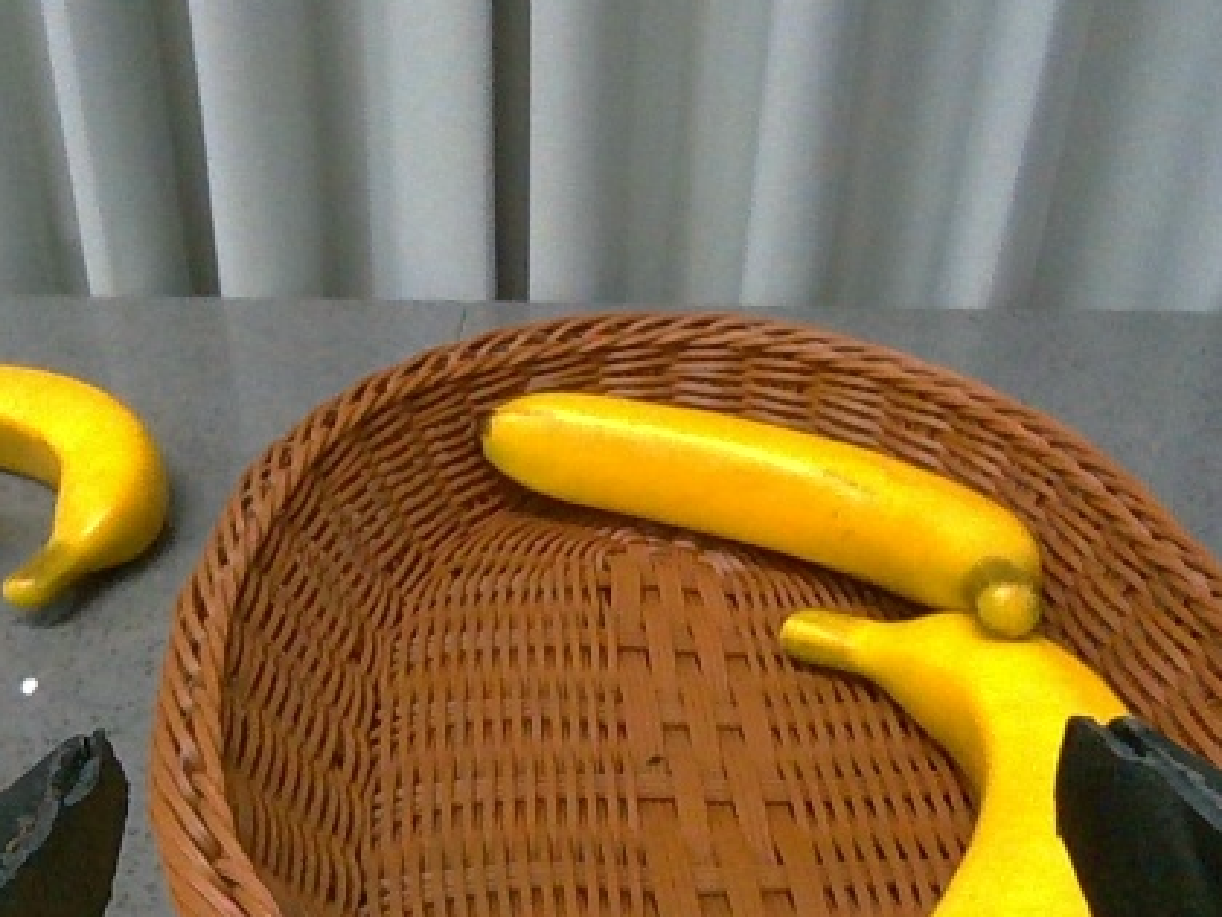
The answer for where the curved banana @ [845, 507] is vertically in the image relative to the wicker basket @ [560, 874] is up.
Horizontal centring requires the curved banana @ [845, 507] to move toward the left.
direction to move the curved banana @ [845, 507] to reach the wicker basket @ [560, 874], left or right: left
